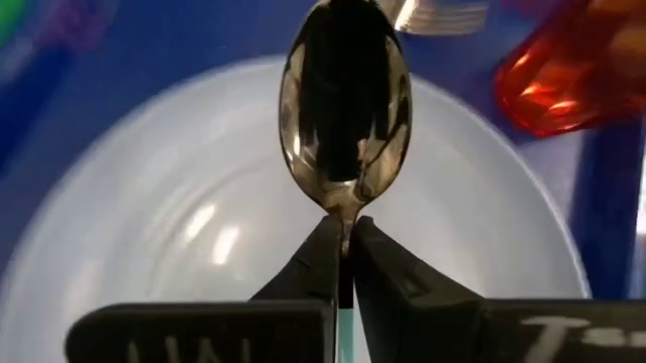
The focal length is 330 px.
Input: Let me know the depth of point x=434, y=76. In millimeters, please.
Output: 207
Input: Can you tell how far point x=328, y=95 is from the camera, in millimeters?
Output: 96
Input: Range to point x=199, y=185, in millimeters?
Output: 163
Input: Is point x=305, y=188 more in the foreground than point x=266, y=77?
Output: yes
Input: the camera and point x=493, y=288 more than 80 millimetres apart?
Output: yes
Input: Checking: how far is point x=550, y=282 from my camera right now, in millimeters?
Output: 155
